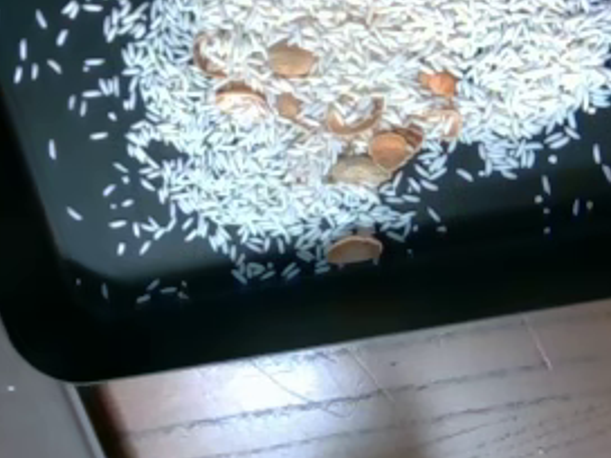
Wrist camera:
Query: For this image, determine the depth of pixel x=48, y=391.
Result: ~30.4 cm
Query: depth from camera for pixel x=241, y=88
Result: ~25.6 cm
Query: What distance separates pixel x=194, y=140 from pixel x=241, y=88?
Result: ~2.6 cm
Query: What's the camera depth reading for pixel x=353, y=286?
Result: ~27.4 cm
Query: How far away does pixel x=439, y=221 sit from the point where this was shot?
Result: ~26.9 cm
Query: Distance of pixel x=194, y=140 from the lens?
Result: ~26.4 cm
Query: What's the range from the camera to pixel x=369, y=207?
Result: ~26.8 cm
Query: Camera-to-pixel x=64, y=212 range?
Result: ~27.7 cm
